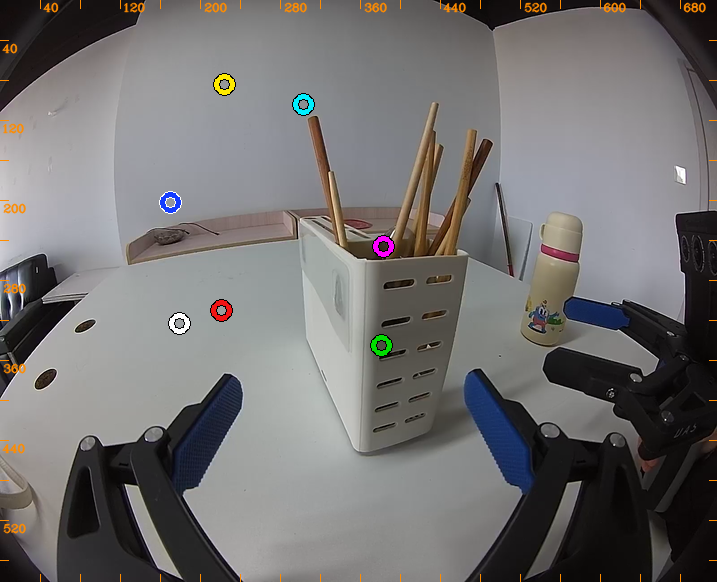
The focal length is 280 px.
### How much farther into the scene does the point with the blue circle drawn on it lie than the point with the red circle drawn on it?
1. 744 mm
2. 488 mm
1

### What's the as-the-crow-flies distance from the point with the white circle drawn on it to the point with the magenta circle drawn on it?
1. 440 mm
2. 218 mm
1

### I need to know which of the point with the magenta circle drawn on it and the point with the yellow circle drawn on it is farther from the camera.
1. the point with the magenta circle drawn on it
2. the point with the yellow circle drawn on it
2

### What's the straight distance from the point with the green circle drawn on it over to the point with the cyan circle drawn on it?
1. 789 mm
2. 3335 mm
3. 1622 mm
3

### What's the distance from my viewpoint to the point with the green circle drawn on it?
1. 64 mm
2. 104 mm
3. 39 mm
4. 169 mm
4

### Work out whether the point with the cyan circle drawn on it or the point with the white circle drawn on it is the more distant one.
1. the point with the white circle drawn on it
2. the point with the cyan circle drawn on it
2

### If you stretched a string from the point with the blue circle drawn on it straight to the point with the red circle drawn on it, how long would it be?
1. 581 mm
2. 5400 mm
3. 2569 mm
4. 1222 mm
4

